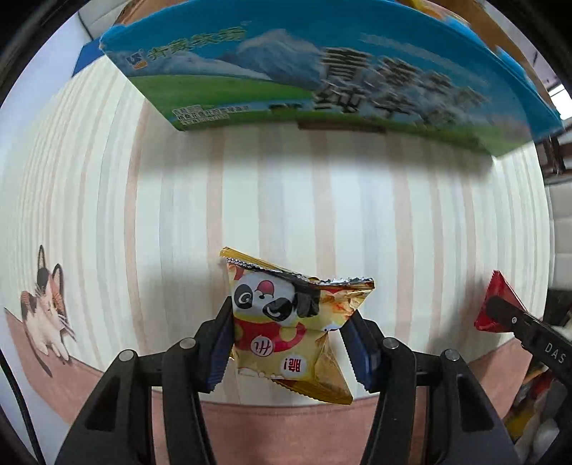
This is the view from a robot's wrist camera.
distance from pixel x=385, y=328 to pixel x=362, y=289?
Options: 3.3 inches | 1.8 inches
=> 3.3 inches
Could you figure out which of pixel x=362, y=289 and pixel x=182, y=321 is farther away?
Options: pixel x=182, y=321 | pixel x=362, y=289
=> pixel x=182, y=321
Tell me how far into the scene pixel x=385, y=328 sits, measured from the camera.
Options: 3.5 inches | 9.4 inches | 5.7 inches
=> 5.7 inches
